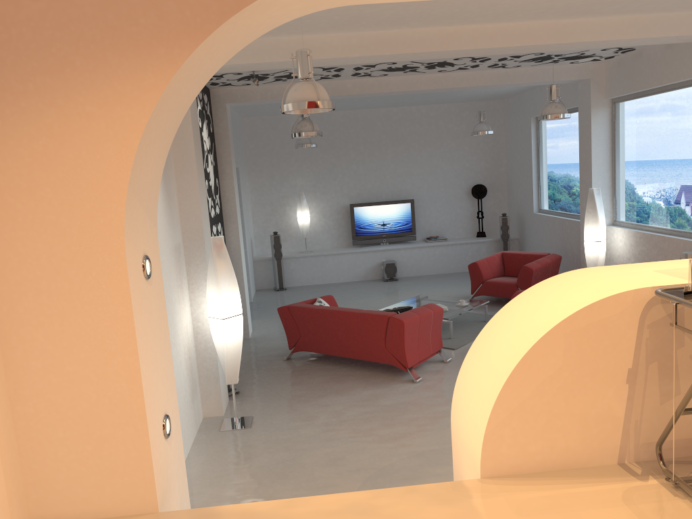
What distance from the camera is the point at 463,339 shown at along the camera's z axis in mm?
7754

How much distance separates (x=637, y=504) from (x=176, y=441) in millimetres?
1926

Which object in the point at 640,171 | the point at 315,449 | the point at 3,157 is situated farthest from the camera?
the point at 640,171

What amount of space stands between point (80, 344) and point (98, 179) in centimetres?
63

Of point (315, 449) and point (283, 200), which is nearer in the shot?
point (315, 449)

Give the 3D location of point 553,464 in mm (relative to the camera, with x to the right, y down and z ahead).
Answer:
(856, 845, 2469)

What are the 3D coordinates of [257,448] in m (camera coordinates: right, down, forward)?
(-0.76, 1.61, 5.11)

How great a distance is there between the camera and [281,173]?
495 inches

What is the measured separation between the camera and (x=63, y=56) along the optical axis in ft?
6.94

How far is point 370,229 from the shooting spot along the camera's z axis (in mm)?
12621

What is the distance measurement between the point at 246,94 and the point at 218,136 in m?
0.68

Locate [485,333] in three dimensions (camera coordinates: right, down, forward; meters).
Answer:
(0.66, 0.35, 2.83)

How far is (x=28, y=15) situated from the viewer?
209cm

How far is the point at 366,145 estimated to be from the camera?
41.3ft

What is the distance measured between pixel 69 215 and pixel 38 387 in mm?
672

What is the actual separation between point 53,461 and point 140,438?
348 mm

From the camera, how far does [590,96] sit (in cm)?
847

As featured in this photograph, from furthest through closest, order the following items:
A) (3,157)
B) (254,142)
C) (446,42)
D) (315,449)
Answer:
(254,142), (446,42), (315,449), (3,157)

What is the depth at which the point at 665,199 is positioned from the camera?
745 cm

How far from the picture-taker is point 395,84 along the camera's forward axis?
8.26 meters

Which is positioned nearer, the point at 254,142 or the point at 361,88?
the point at 361,88

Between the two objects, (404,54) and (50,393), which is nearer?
(50,393)

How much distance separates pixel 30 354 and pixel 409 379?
15.5ft
